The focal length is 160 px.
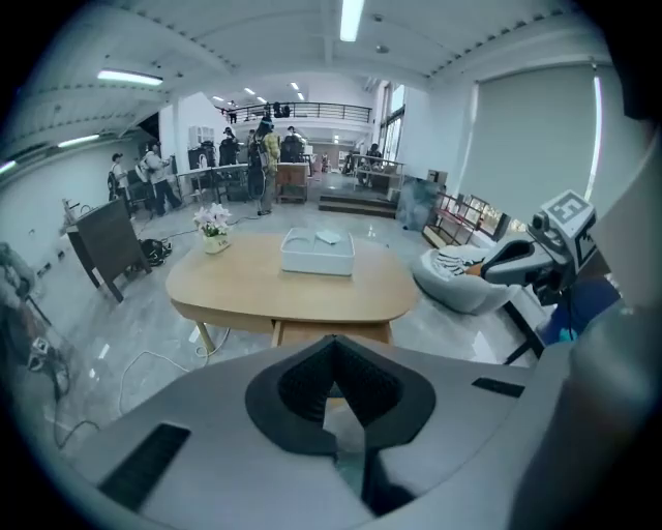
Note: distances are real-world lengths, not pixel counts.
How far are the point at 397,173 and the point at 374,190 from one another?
0.747m

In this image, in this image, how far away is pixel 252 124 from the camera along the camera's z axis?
357.2cm

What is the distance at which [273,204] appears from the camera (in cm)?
296.4

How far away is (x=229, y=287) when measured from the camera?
483 millimetres

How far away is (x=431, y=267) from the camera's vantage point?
1199 millimetres

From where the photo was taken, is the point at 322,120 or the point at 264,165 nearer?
the point at 264,165

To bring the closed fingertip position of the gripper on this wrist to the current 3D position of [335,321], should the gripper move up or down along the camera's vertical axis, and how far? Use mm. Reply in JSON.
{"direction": "down", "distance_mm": 122}

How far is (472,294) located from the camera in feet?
2.883

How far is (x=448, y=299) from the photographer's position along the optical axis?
3.408 feet

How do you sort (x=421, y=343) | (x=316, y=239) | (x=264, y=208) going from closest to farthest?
(x=316, y=239)
(x=421, y=343)
(x=264, y=208)

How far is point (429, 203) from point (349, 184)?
7.806ft

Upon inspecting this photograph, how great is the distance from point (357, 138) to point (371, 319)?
525.8 centimetres

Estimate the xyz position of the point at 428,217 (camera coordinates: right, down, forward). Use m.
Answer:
(1.598, -0.702, 2.289)

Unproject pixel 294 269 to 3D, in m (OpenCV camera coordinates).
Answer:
(-0.139, 0.034, 0.570)

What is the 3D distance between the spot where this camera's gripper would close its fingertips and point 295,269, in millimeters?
482

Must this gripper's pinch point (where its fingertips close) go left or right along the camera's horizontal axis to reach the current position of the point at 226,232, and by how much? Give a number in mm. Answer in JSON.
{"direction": "left", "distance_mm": 473}

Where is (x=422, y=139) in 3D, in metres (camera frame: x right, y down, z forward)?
(1.922, -2.570, 2.535)

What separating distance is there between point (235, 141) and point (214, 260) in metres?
4.327

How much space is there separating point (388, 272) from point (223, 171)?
12.708 feet

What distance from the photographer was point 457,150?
1.741 m

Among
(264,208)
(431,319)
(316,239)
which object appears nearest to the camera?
(316,239)

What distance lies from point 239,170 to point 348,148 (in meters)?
3.154

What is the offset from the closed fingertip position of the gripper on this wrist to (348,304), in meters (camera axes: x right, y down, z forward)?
(0.043, 0.086, 0.367)

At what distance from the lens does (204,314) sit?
0.429 m

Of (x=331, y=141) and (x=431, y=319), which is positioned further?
(x=331, y=141)

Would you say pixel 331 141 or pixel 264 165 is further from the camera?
pixel 331 141

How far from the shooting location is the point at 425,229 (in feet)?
7.470
